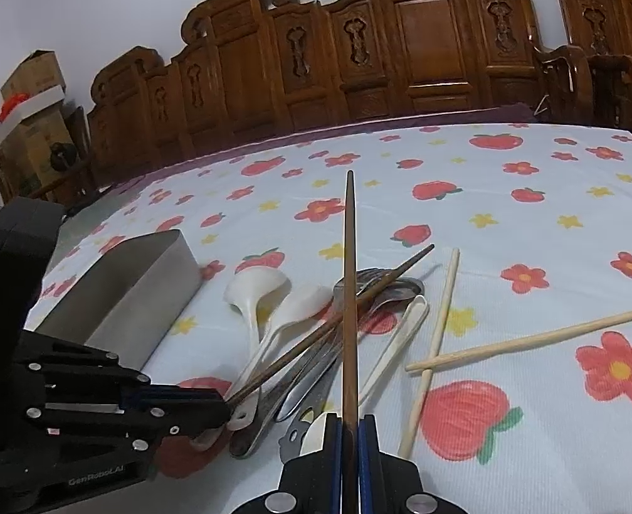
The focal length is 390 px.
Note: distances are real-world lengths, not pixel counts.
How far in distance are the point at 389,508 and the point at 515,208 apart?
32.6cm

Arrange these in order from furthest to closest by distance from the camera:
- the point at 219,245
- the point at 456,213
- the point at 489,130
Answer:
the point at 489,130, the point at 219,245, the point at 456,213

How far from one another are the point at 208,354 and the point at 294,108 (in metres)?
1.26

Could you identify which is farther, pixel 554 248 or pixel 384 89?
pixel 384 89

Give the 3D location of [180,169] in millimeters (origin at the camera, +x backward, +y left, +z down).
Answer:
(-1483, 546, -372)

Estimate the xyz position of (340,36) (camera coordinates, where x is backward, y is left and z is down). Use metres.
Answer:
(-1.200, -0.065, -0.785)

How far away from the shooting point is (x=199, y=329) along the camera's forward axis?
0.995 ft

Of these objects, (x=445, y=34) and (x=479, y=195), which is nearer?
(x=479, y=195)

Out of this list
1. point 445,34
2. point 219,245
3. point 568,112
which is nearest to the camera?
point 219,245

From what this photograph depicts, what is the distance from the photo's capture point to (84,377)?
0.17m

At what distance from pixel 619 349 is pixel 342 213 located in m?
0.29

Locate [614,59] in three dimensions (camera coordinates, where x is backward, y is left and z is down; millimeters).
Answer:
(-544, -585, -454)

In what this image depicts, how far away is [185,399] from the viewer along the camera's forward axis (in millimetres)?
187

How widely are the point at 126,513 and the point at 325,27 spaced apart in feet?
4.68

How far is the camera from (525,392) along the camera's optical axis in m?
0.17

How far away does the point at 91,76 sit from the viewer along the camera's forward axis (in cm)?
170.4

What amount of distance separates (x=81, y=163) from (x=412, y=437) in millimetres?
2181

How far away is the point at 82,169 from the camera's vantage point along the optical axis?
5.942ft

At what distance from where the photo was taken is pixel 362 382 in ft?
0.69

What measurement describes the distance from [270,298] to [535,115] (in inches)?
38.91

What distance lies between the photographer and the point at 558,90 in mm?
723

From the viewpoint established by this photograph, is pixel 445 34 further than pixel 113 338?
Yes

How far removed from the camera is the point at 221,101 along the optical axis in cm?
146.9
